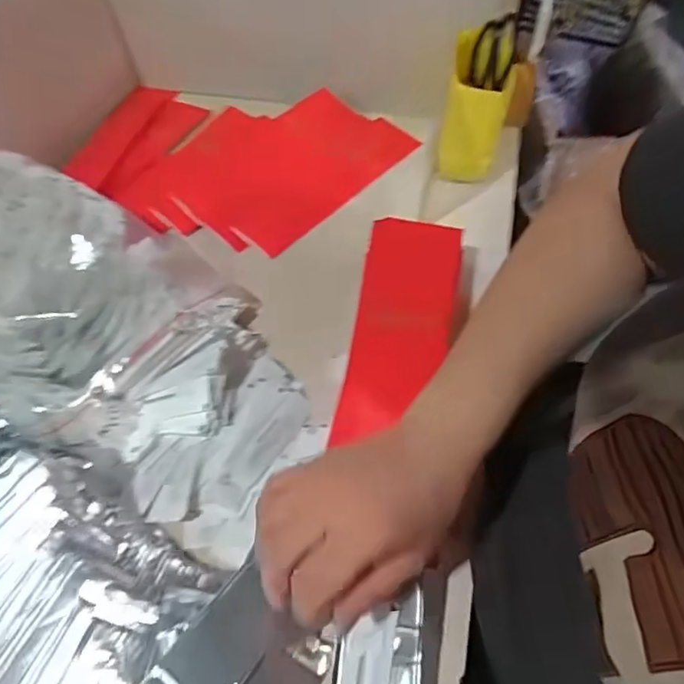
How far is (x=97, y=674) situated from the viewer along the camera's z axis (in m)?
0.35

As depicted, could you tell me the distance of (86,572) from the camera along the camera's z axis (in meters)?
0.37

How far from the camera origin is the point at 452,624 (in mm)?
388

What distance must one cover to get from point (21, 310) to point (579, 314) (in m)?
0.44

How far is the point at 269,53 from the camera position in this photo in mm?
946

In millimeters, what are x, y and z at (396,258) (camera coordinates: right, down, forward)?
(51, -79, 534)

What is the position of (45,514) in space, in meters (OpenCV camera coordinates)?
(-0.203, 0.118, 0.371)

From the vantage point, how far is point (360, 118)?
74.2 centimetres

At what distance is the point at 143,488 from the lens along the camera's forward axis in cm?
45.6

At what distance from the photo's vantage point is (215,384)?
472mm

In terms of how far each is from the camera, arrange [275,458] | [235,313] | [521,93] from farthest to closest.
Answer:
[521,93]
[235,313]
[275,458]

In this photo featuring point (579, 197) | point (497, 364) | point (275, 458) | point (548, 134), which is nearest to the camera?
point (497, 364)

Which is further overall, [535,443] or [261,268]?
[261,268]

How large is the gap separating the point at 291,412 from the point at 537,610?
0.24 m

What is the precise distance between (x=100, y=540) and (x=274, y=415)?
165 mm

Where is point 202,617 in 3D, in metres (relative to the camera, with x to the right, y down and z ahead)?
(-0.096, 0.189, 0.377)

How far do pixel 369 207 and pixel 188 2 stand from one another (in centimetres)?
45.2

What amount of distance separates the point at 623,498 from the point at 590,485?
2.6 centimetres

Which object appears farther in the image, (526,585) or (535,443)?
(535,443)

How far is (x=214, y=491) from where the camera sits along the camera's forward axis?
448 mm

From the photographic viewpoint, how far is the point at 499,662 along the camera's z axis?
37.7 centimetres

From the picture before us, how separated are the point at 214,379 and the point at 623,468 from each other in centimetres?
32.0
